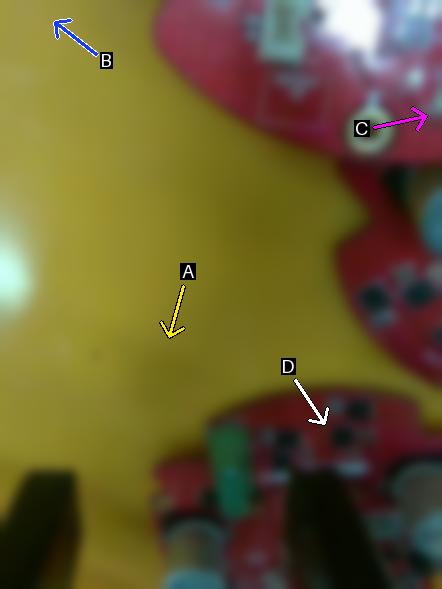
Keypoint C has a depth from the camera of 6.8 centimetres.
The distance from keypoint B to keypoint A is 6.8 centimetres.
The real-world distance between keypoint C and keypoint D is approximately 8.0 centimetres.
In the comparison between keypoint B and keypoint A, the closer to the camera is keypoint B.
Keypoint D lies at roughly 12.3 centimetres from the camera.
